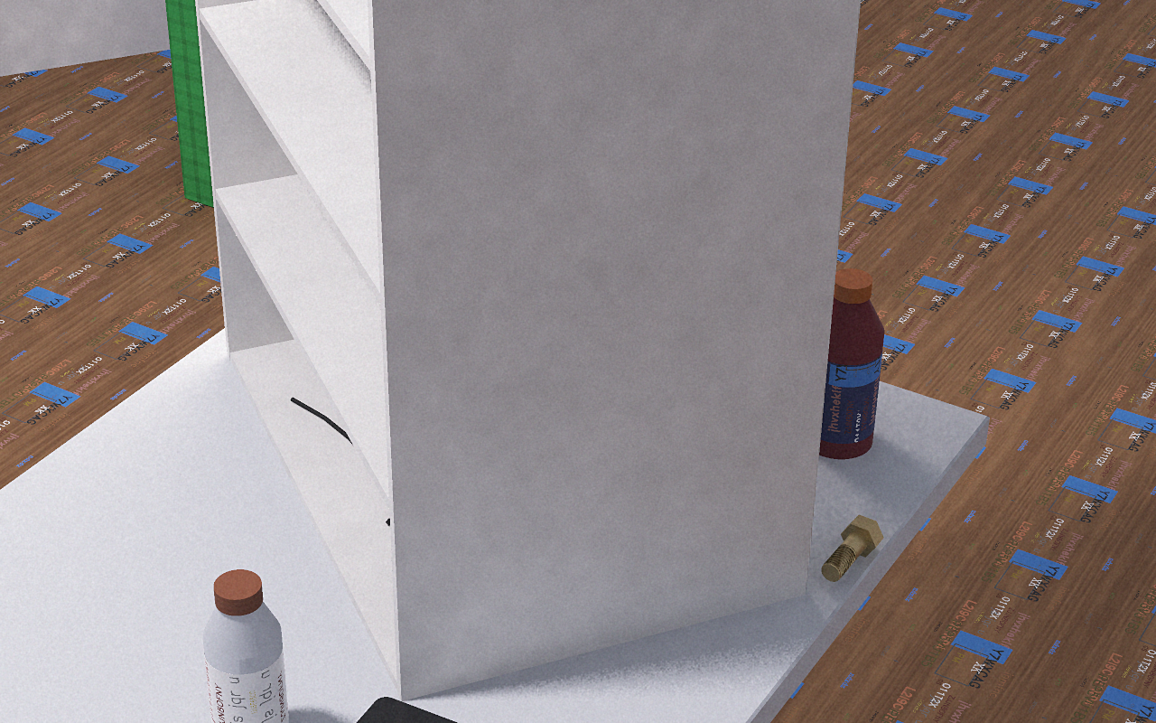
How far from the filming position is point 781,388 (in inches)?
57.10

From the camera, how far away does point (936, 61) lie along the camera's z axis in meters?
3.726

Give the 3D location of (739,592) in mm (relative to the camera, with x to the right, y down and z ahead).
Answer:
(114, 163, 1537)

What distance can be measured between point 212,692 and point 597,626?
10.68 inches

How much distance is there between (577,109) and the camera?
1.273 metres

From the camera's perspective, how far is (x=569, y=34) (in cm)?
124.4

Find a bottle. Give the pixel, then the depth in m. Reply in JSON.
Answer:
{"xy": [852, 369], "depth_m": 1.656}

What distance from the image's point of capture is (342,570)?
1567 millimetres

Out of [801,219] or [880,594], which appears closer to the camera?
[801,219]

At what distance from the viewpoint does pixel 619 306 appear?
136.1 cm

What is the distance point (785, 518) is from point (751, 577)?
51 millimetres

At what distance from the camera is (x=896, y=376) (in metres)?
2.916

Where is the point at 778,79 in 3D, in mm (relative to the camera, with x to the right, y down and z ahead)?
(122, -171, 1317)

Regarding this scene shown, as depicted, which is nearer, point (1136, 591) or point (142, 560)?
point (142, 560)

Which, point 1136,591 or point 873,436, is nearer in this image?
point 873,436

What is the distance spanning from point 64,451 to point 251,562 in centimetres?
21.1

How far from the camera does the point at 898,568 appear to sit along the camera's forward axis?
101.35 inches

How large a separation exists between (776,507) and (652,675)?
0.472ft
